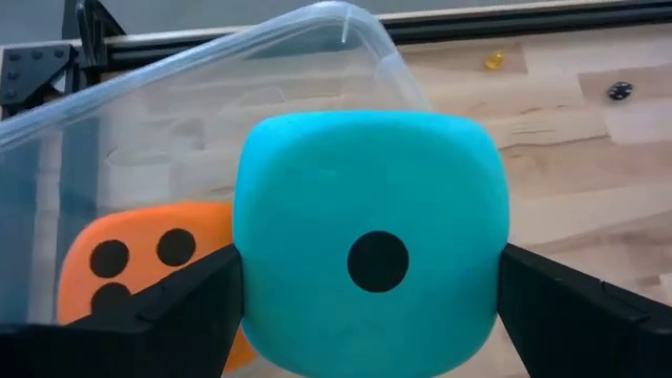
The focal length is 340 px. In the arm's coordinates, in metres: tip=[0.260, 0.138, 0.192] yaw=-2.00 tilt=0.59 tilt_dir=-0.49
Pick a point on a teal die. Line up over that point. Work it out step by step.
Teal die: pixel (372, 201)
Where the gripper would land: (370, 251)
Offset right in the image ≈ -0.001 m
Offset up in the image ≈ 0.012 m
Image right, in the arm's axes = (cos(yaw), sin(yaw)) = (cos(-2.00), sin(-2.00)) = (-0.416, -0.909)
Image up, in the arm's axes = (-sin(yaw), cos(yaw)) = (0.909, -0.416)
Move = offset right * image right + offset up * image up = -0.001 * (-0.416, -0.909) + 0.012 * (0.909, -0.416) = (0.011, -0.004) m
Target = tip + move = (0.260, 0.138) + (0.011, -0.004) = (0.271, 0.134) m
Length of the move = sqrt(0.011^2 + (-0.004)^2) = 0.012 m
Lined up to begin with (within 0.02 m)? 0.012 < 0.02, so yes
